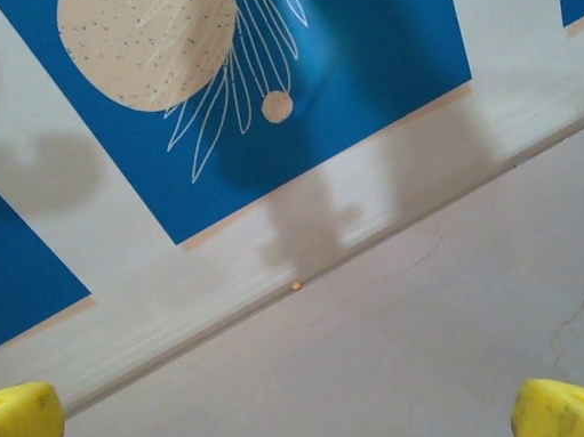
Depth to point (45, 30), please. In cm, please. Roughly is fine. Looks like 43 centimetres.
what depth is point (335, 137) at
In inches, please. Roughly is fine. About 21 inches from the camera.
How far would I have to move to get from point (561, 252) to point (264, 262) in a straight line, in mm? That's roughly 337 millimetres.
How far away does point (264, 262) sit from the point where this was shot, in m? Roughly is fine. 0.59 metres.
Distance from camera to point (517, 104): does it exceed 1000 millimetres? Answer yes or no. No
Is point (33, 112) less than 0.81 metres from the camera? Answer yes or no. Yes
